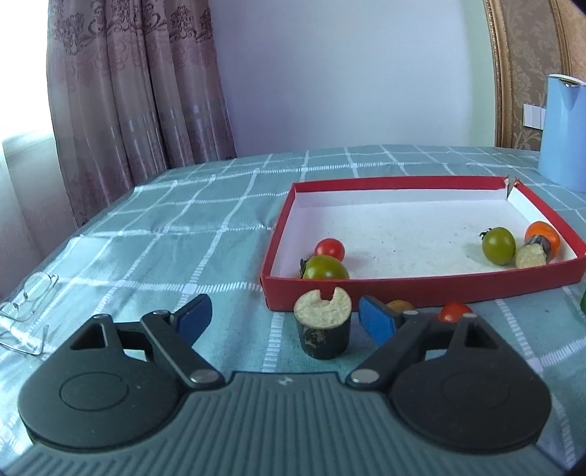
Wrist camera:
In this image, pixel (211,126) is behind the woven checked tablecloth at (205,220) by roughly 0.835 m.
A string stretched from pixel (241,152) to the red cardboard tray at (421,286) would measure 1.296 m.
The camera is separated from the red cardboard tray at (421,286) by 0.163 m.
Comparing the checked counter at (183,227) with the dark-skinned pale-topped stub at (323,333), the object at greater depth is the checked counter.
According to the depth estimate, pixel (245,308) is 0.207 m from the camera.
